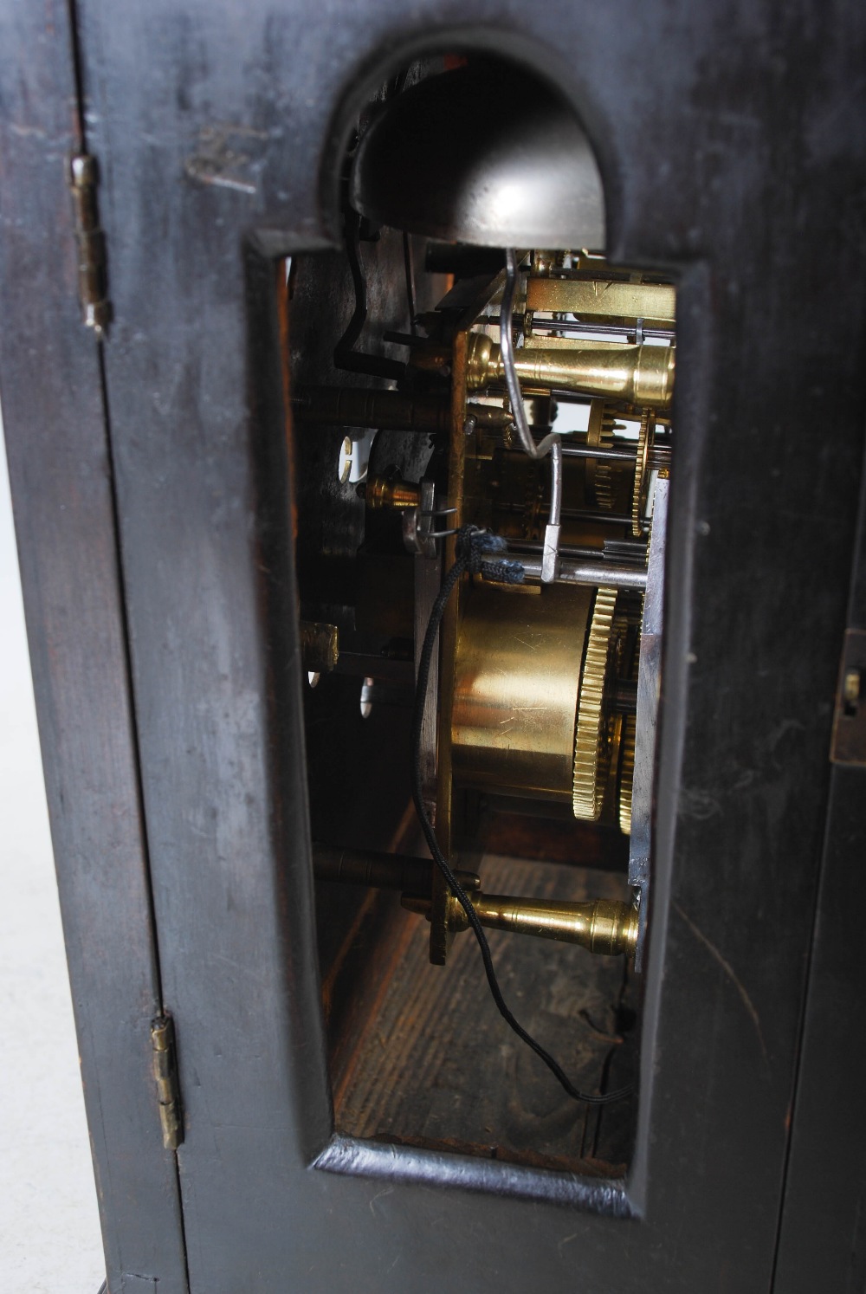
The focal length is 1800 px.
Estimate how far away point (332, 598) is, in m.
0.56
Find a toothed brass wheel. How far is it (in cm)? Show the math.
Pixel: (593, 713)
Edges: (585, 817), (604, 589)
Apparent size = √((604 − 585)² + (817 − 589)²) = 229 px
Real size ≈ 6.6 cm
Distance = focal length × real size ÷ apparent size = 1800 × 6.6 ÷ 229 = 51.9 cm
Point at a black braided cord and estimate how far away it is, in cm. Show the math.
Pixel: (505, 572)
Edges: (458, 533), (575, 1100)
Apparent size = √((575 − 458)² + (1100 − 533)²) = 579 px
Real size ≈ 16.0 cm
Distance = focal length × real size ÷ apparent size = 1800 × 16.0 ÷ 579 = 49.7 cm
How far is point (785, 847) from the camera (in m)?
0.41
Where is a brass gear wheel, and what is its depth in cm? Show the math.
Pixel: (628, 748)
Edges: (623, 833), (641, 600)
Apparent size = √((641 − 623)² + (833 − 600)²) = 234 px
Real size ≈ 7.0 cm
Distance = focal length × real size ÷ apparent size = 1800 × 7.0 ÷ 234 = 53.8 cm
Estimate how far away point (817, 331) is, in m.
0.38
